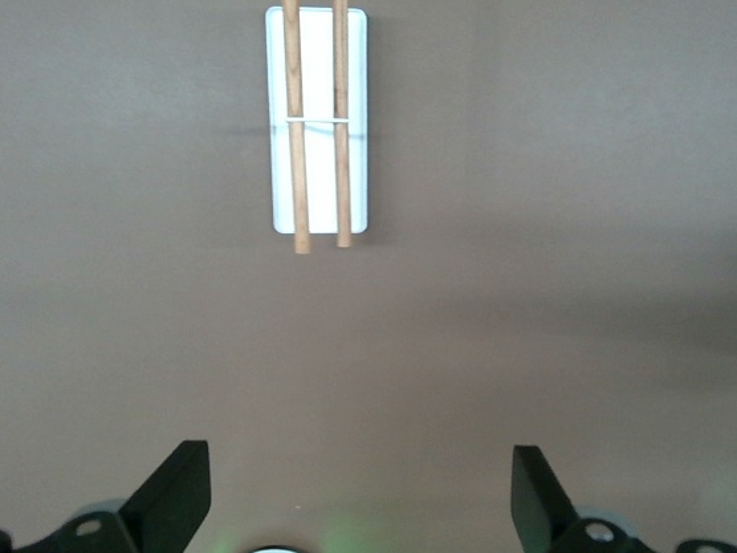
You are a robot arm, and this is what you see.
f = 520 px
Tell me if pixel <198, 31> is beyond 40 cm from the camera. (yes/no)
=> yes
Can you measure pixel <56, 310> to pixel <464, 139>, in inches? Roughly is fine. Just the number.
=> 20
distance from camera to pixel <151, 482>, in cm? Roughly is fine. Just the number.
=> 13
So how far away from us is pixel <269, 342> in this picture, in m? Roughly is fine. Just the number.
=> 0.63
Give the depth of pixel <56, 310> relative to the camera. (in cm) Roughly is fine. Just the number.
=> 61
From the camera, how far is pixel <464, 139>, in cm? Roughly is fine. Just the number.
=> 59
